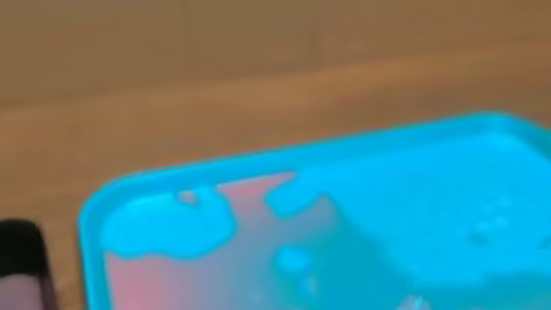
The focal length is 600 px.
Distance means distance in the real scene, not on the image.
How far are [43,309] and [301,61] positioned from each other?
393mm

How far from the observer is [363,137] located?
0.526 metres

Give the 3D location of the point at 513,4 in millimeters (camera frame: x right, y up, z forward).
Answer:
(292, 185, 723)

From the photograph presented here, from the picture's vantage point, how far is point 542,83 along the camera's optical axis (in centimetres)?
64.9

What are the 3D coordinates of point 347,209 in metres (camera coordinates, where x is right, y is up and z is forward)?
(0.055, -0.041, 0.466)

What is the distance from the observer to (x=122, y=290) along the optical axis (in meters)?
0.393

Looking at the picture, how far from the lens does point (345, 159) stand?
519 mm

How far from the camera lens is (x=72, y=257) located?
41.8 centimetres

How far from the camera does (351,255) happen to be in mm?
425

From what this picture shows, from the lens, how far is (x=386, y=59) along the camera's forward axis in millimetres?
686

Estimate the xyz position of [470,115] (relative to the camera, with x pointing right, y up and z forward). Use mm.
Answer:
(193, 40, 590)

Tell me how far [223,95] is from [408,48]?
24.1 centimetres

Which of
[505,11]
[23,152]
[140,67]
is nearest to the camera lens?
[23,152]

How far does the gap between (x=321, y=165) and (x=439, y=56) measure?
0.274 meters

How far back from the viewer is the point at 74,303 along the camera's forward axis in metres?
0.385

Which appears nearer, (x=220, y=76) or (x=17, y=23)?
(x=17, y=23)

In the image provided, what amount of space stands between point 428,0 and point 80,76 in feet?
1.298

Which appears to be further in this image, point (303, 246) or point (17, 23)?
point (17, 23)

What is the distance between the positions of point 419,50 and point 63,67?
1.330ft

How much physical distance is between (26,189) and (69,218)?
0.055m

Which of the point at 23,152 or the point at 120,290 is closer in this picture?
the point at 120,290

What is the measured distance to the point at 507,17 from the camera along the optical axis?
73.2 cm

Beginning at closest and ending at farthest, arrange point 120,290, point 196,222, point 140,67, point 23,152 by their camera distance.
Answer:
1. point 120,290
2. point 196,222
3. point 23,152
4. point 140,67
